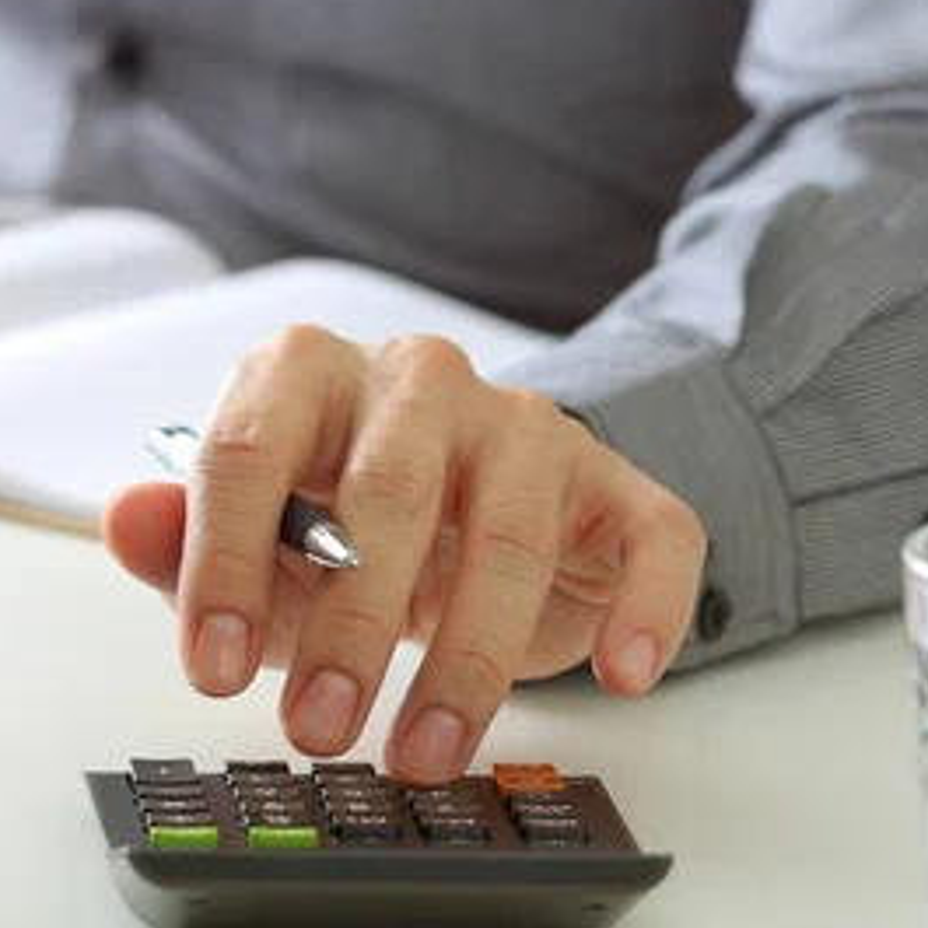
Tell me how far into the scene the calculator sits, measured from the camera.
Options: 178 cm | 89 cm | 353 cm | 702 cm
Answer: 89 cm
